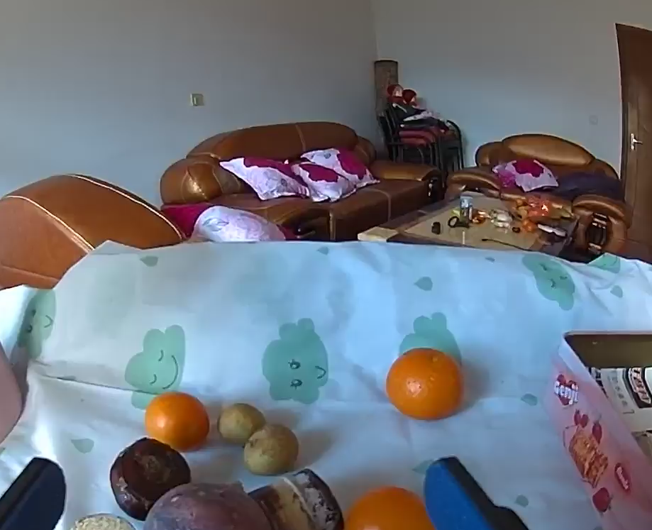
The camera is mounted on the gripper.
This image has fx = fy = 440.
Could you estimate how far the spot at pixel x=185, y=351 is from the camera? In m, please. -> 0.28
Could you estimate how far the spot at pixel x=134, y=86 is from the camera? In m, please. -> 2.29
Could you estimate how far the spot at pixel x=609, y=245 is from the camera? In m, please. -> 2.82
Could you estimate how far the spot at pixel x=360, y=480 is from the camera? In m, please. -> 0.20
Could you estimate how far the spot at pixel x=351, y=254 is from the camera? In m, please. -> 0.34
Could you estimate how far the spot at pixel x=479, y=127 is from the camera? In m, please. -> 4.15
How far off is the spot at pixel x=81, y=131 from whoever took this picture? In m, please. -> 2.07
